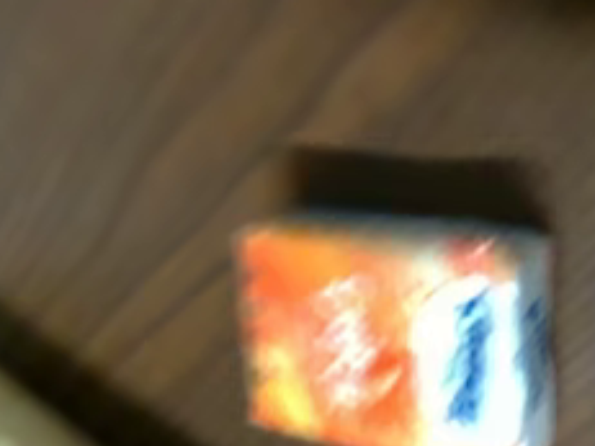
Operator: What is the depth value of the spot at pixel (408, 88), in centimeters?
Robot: 19.1 cm
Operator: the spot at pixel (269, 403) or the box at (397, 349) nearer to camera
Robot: the box at (397, 349)
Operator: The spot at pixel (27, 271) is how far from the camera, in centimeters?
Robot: 29.9 cm
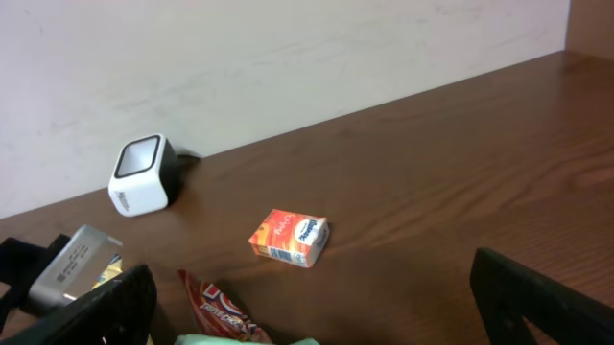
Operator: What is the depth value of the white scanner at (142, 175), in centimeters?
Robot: 46.9 cm
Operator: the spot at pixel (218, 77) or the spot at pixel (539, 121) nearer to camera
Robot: the spot at pixel (539, 121)
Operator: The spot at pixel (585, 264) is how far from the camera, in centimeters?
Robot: 24.5 cm
